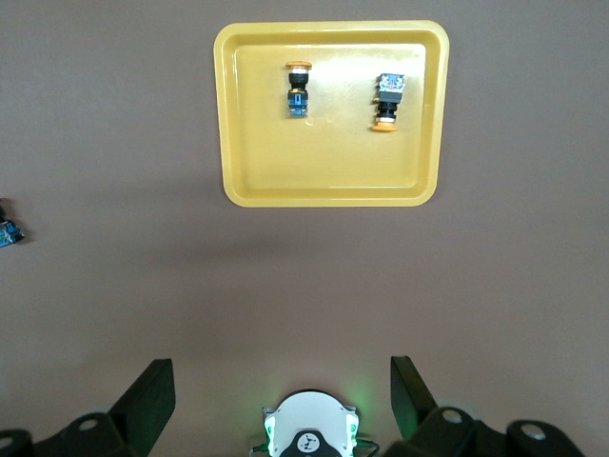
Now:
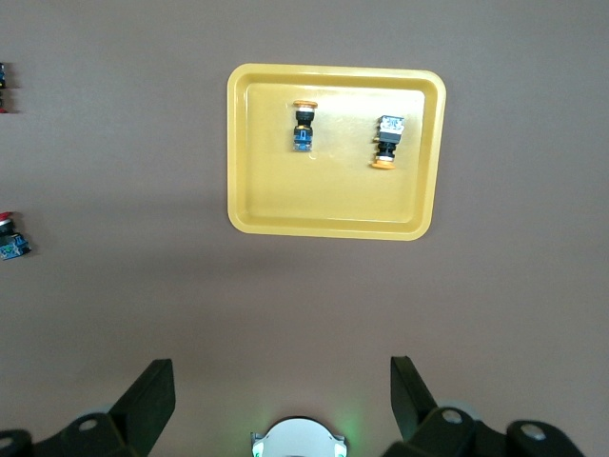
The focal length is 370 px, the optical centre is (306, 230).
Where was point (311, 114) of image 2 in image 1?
[305, 76]
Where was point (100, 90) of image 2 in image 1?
[78, 63]
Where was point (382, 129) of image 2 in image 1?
[381, 89]
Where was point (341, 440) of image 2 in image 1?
[352, 410]
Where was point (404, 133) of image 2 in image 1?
[406, 92]
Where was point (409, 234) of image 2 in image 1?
[414, 199]
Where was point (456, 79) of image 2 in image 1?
[459, 28]
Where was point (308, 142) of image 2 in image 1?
[304, 106]
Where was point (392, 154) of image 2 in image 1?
[393, 115]
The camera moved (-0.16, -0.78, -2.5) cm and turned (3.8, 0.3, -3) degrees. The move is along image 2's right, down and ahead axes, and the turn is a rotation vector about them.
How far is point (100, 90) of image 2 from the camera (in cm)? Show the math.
In image 1: (78, 63)
Lens distortion: small
Without the rotation = (78, 63) rotated by (-3.8, -0.3, 3) degrees = (90, 80)
Shift in x = 90 − 100 = -10 px
Pixels from centre = 90 − 306 = -216 px
Depth = (focal length × move right − pixels from centre × move ahead) / shift = (370 × (-0.16) − (-216) × (-2.5)) / (-10) = (-59.2 − 540) / (-10) = -599.2 / (-10) = 59.9 cm
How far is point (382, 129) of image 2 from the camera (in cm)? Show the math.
In image 1: (381, 89)
Lens distortion: small
Without the rotation = (381, 89) rotated by (-3.8, -0.3, 3) degrees = (384, 121)
Shift in y = 121 − 129 = -8 px, too small to triangulate
Estimated depth ≈ 56.2 cm
